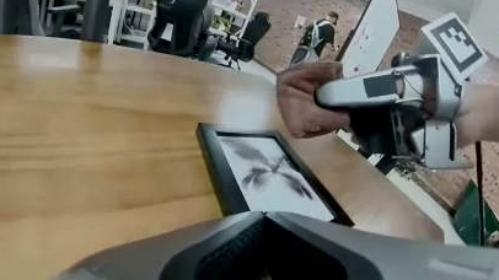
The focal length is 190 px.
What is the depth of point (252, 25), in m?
2.695
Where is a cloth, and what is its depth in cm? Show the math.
Location: (302, 103)
Endpoints: (305, 61), (317, 135)
Span in the image = √((317 − 305)² + (135 − 61)²) = 75 px
Physical span ≈ 8.0 cm
Depth = focal length × physical span / span in the image = 190 × 8.0 / 75 = 20.3 cm
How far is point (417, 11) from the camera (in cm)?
231.8
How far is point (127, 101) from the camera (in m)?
0.192
